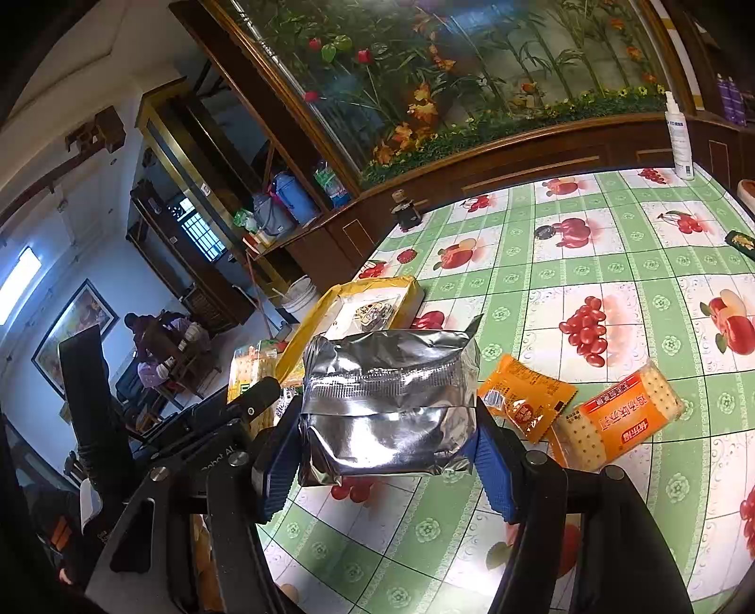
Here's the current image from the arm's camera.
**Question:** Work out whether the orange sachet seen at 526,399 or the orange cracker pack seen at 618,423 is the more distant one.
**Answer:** the orange sachet

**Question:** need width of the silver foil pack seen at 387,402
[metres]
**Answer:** about 0.064 m

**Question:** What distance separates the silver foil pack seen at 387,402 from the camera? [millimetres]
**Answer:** about 98 mm

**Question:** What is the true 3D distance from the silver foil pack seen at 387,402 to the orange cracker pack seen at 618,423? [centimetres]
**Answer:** about 19.1 cm

